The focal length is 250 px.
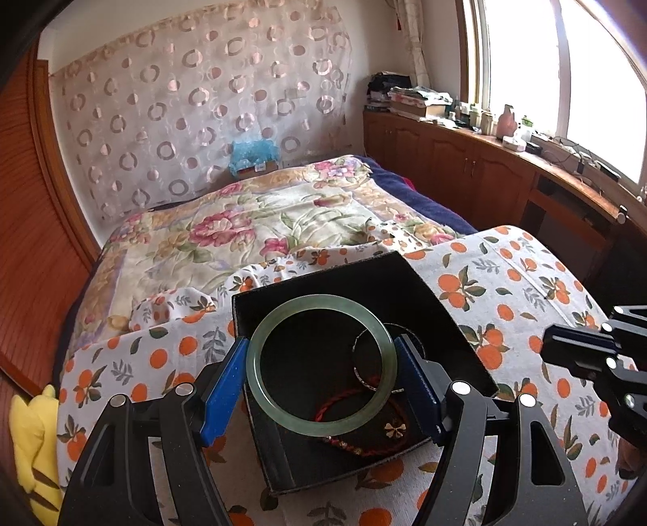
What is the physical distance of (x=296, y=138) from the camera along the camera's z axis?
68.82 inches

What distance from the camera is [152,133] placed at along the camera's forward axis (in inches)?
49.14

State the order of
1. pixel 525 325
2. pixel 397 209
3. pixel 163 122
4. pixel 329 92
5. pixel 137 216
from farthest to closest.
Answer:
pixel 329 92 > pixel 163 122 > pixel 137 216 > pixel 397 209 > pixel 525 325

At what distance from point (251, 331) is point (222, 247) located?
71.4cm

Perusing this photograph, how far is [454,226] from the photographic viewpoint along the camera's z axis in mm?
797

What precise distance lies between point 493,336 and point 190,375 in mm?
270

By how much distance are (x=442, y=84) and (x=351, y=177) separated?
1267mm

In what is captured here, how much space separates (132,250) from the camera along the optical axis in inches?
32.10

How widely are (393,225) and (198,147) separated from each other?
1.55 metres

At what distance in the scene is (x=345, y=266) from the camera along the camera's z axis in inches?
6.93

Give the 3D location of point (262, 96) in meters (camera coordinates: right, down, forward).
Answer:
(-0.452, -1.320, 1.458)

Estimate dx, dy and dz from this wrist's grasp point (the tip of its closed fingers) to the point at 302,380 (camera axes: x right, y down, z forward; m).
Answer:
(-0.015, 0.043, 0.042)

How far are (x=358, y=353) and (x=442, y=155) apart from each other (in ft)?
5.05

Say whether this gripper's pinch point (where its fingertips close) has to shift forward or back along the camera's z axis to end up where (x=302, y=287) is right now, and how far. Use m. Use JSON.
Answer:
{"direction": "forward", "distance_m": 0.042}

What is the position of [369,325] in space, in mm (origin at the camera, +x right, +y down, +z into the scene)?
(23, 25, 118)

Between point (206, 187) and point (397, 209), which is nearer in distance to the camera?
point (397, 209)

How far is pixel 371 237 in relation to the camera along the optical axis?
69.5cm

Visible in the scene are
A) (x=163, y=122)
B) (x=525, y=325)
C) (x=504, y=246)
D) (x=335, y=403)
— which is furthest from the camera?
(x=163, y=122)

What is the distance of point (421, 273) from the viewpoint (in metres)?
0.25

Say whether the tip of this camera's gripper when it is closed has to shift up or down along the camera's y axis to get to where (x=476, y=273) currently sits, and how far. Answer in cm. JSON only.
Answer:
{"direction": "up", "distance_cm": 3.7}

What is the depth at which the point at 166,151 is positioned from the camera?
138.7cm

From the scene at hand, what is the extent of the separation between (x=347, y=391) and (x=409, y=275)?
0.311 feet

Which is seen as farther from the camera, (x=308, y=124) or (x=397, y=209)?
(x=308, y=124)

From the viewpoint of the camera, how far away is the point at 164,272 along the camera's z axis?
72.7 centimetres

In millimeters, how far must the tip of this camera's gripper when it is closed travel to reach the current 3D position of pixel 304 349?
65

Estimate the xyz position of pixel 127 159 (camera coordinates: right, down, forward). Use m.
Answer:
(-1.437, -0.851, 1.258)
